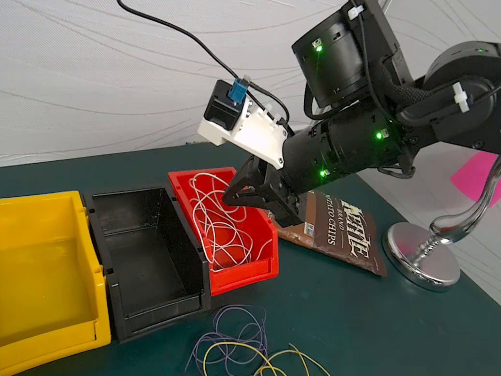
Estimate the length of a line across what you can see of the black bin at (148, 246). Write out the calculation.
Real size: about 18.2 cm
Opposite edges: (136, 189), (167, 325)
Size in the image = sqrt((167 - 136)^2 + (325 - 189)^2) = 139 px
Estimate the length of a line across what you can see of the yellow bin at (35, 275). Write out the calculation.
Real size: about 18.1 cm
Opposite edges: (24, 197), (41, 364)
Size in the image = sqrt((41 - 24)^2 + (364 - 197)^2) = 168 px
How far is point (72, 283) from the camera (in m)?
0.42
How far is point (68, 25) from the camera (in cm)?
46.0
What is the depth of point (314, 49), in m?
0.25
